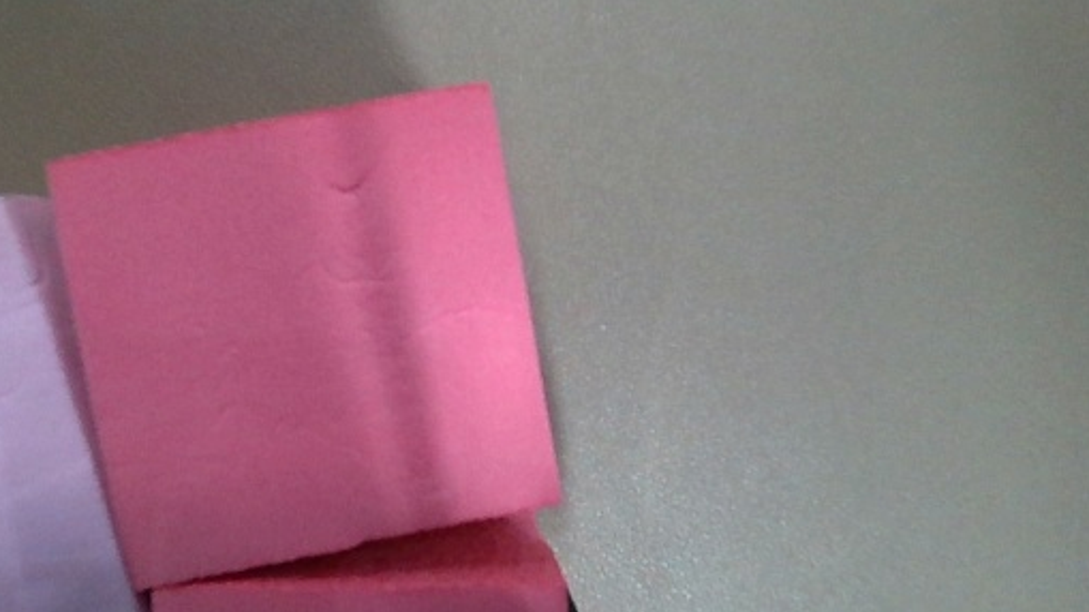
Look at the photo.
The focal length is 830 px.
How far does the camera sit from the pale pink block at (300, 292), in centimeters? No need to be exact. ~11 centimeters
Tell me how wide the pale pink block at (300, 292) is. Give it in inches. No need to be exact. ~2 inches
